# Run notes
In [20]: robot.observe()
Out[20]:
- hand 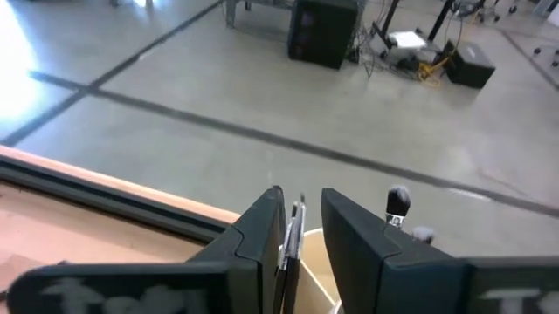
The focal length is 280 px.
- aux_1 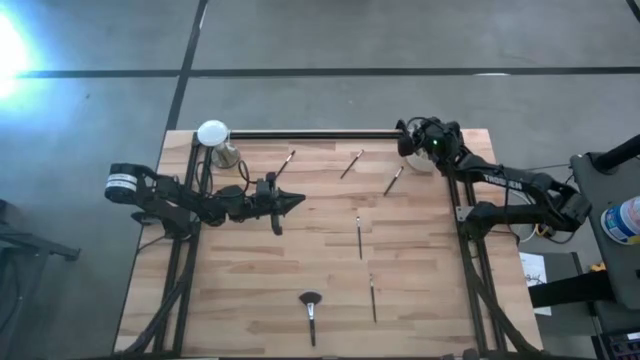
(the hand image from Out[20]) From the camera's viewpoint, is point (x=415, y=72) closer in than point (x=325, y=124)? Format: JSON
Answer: {"estimate": false}
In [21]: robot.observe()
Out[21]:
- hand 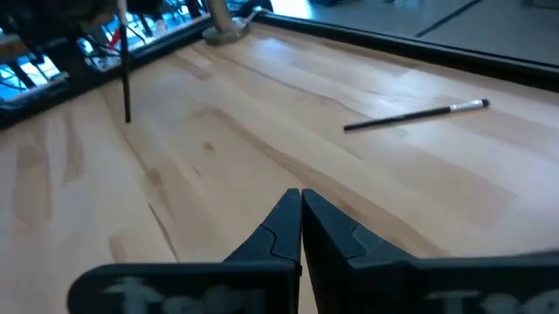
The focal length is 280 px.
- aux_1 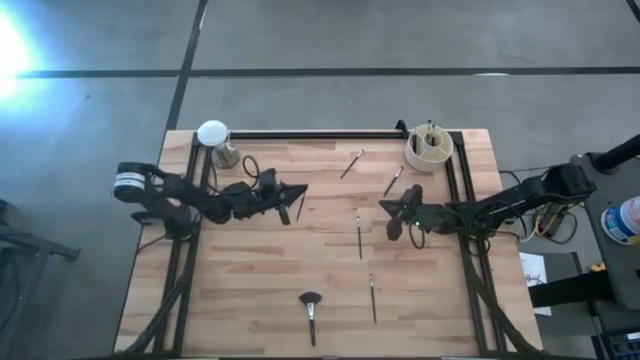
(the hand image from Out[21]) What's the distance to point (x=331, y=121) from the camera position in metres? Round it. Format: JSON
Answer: {"estimate_m": 0.3}
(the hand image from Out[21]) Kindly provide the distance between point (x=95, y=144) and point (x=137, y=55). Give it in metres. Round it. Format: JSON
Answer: {"estimate_m": 0.3}
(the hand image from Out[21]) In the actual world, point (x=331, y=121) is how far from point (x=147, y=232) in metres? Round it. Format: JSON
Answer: {"estimate_m": 0.2}
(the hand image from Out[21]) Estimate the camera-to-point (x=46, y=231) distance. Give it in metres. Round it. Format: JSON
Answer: {"estimate_m": 0.3}
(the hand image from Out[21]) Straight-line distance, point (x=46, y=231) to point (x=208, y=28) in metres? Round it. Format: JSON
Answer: {"estimate_m": 0.5}
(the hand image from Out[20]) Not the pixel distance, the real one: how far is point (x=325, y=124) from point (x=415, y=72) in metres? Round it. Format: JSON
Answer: {"estimate_m": 1.3}
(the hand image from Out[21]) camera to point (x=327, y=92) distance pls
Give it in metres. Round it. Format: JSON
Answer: {"estimate_m": 0.4}
